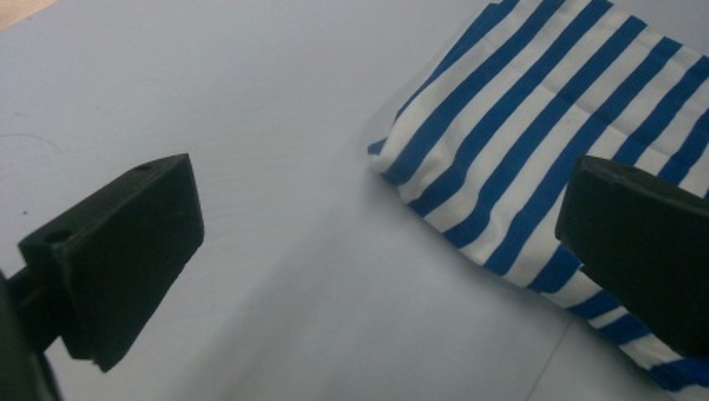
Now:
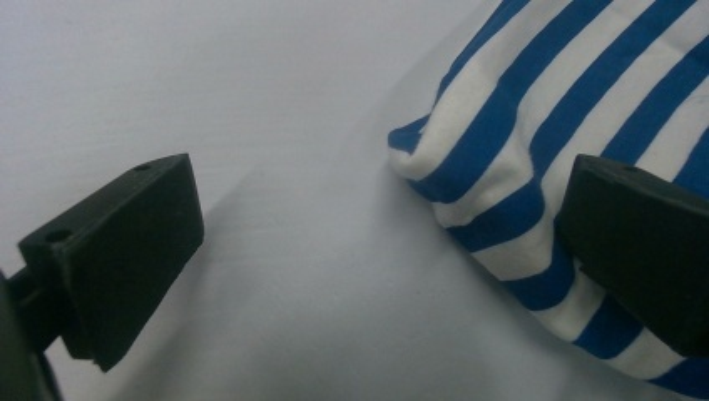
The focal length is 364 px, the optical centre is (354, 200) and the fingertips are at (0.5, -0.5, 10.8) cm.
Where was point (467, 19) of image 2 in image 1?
[419, 71]
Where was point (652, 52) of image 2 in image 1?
[536, 93]
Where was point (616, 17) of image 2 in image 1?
[513, 71]
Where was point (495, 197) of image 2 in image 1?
[431, 178]
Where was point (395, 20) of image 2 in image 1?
[370, 73]
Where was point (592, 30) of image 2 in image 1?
[498, 80]
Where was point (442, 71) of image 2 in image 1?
[399, 106]
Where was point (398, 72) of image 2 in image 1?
[373, 107]
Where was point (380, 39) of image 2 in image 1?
[360, 85]
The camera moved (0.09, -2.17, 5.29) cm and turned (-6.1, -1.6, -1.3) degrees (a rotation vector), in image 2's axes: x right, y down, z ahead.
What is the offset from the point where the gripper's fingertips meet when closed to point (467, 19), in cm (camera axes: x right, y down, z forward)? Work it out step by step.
Same point in image 1: (419, 71)
Lens distortion: small
With the camera's turn undone = (419, 71) rotated by (6.1, 1.6, 1.3) degrees = (436, 26)
Disparity in x = 436 - 467 = -31 px
Pixels from centre = 436 - 354 = 82 px
Depth = (focal length * move right - pixels from centre * move ahead) / disparity = (364 * 0.09 - 82 * 5.29) / (-31) = (32.76 - 433.78) / (-31) = -401.02 / (-31) = 12.9 cm
Right of the camera = (x - centre x) * depth / focal length = (467 - 354) * 12.9 / 364 = 4.0 cm
Down from the camera = (y - centre y) * depth / focal length = (19 - 200) * 12.9 / 364 = -6.4 cm
Offset = (right, down, depth) - fingertips = (4.0, -6.4, 12.9) - (0.5, -0.5, 10.8) = (3.5, -5.9, 2.1) cm
Would the fingertips close on that exact spot? no
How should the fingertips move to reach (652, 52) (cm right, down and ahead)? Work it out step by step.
Same point in image 1: (536, 93)
Lens distortion: small
With the camera's turn undone = (536, 93) rotated by (6.1, 1.6, 1.3) degrees = (559, 52)
Disparity in x = 559 - 652 = -93 px
Pixels from centre = 559 - 354 = 205 px
Depth = (focal length * move right - pixels from centre * move ahead) / disparity = (364 * 0.09 - 205 * 5.29) / (-93) = (32.76 - 1084.45) / (-93) = -1051.69 / (-93) = 11.3 cm
Right of the camera ~ 9.4 cm
Down from the camera ~ -4.7 cm
Offset = (right, down, depth) - fingertips = (9.4, -4.7, 11.3) - (0.5, -0.5, 10.8) = (8.9, -4.2, 0.5) cm
Would the fingertips close on that exact spot? no
